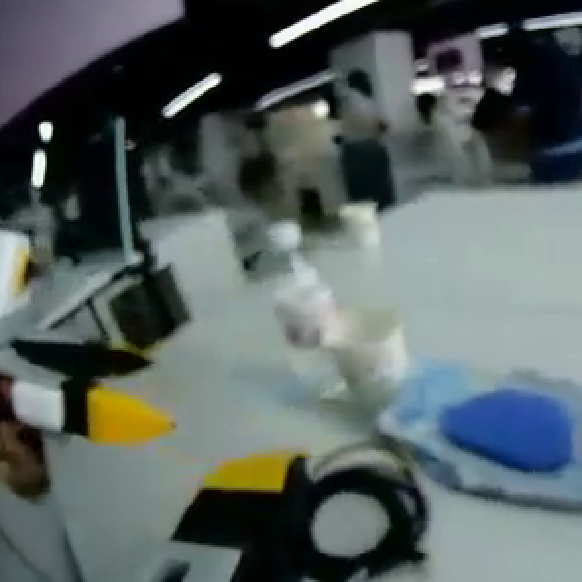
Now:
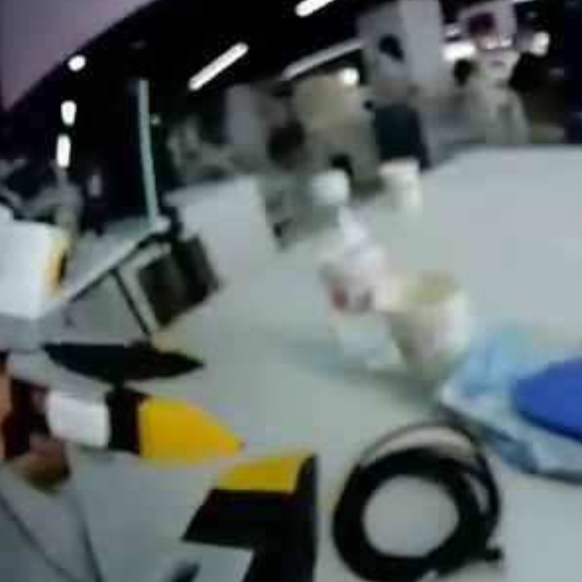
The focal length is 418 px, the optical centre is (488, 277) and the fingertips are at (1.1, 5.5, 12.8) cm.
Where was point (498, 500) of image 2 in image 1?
[425, 512]
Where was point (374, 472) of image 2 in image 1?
[321, 488]
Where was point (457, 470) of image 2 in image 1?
[390, 487]
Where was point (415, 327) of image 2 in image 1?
[359, 362]
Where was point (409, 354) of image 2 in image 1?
[354, 386]
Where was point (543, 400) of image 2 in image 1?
[469, 426]
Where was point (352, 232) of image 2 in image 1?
[305, 276]
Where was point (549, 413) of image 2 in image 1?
[473, 438]
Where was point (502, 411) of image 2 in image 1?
[432, 435]
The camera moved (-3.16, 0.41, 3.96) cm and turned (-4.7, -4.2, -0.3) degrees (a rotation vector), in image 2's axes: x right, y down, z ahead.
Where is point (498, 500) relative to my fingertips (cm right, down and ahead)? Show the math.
Same point in image 1: (425, 512)
Lens distortion: too large to triangulate
Depth ≈ 22.8 cm
Right of the camera ≈ 0.6 cm
Down from the camera ≈ 13.6 cm
From the fingertips = (right, down, depth) − fingertips = (0.6, 13.6, 22.8) − (1.1, 5.5, 12.8) = (-0.5, 8.1, 10.0) cm
Between the fingers? no
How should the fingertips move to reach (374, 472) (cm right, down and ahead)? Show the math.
Same point in image 1: (321, 488)
Lens distortion: too large to triangulate
Depth ≈ 25.7 cm
Right of the camera ≈ -7.9 cm
Down from the camera ≈ 13.5 cm
From the fingertips = (right, down, depth) − fingertips = (-7.9, 13.5, 25.7) − (1.1, 5.5, 12.8) = (-9.0, 8.0, 12.9) cm
Between the fingers? no
